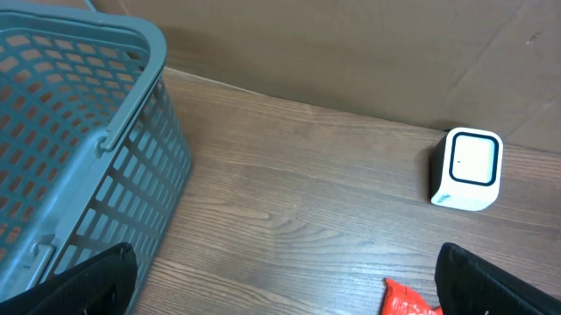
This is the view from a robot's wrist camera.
Check whether the spot at pixel (443, 25) lies at a greater depth than the spot at pixel (472, 156).
No.

Which lies at a shorter distance from the camera: the spot at pixel (62, 260) or the spot at pixel (209, 202)? Reply in plain English.
The spot at pixel (62, 260) is in front.

How far is the spot at pixel (472, 156) away from the spot at pixel (209, 202), in centimetres? Reply in plain English.
Best guess: 46.6 centimeters.

